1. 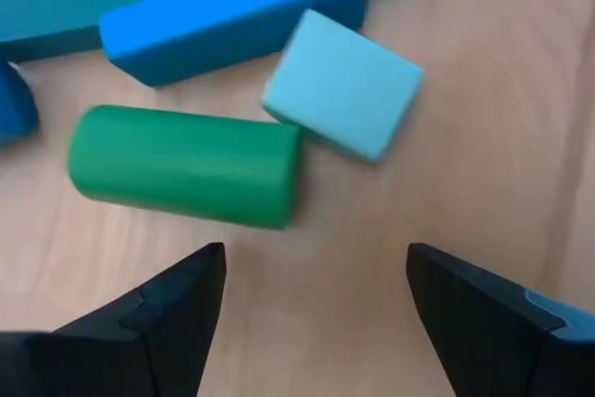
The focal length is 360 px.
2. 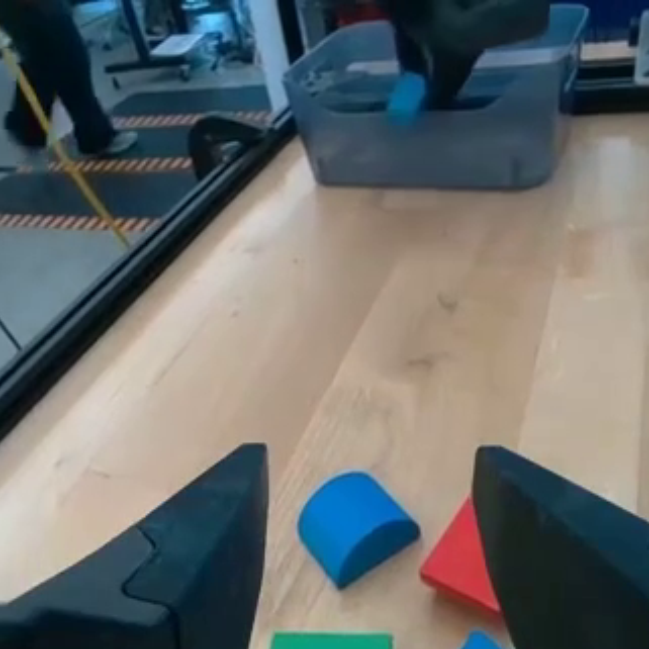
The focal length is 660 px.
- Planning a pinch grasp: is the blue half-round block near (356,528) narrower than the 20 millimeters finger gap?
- no
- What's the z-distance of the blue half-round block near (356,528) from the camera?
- Depth: 234 millimeters.
